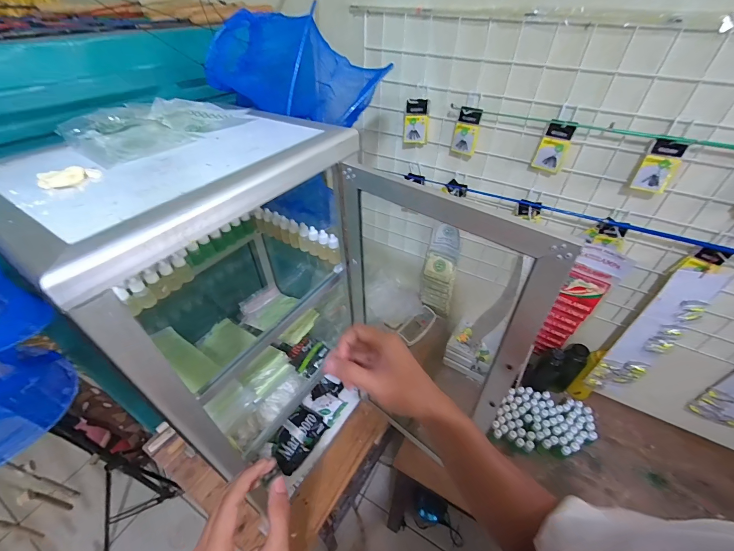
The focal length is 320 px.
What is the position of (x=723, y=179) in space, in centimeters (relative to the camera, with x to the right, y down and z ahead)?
(60.6, -16.4, 54.4)

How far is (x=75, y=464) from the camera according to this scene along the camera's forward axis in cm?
143.9

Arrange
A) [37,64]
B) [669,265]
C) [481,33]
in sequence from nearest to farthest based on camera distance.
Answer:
[37,64], [481,33], [669,265]

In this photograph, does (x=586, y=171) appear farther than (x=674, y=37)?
Yes

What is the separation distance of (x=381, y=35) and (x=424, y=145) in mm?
247

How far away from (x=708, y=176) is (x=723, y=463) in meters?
0.771

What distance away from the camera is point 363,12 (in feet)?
2.227

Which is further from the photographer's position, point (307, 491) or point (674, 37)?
point (307, 491)

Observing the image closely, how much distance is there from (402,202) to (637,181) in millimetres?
525

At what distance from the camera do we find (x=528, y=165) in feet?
2.269

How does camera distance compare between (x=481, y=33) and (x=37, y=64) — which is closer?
(x=37, y=64)

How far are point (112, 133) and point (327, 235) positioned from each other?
31.5cm

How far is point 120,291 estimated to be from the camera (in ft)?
1.537

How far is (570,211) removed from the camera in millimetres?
701

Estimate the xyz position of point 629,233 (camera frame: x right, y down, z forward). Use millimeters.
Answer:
(538, -85, 656)

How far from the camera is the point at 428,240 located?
0.940 m

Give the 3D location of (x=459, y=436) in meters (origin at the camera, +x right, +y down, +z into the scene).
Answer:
(0.108, 0.188, 0.373)

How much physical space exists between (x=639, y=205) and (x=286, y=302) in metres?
0.769

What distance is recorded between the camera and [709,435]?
83.6 cm

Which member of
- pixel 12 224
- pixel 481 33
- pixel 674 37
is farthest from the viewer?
pixel 481 33

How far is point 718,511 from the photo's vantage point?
28.40 inches

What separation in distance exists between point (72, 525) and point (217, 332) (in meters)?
1.275

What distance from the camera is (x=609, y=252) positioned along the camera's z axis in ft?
2.300
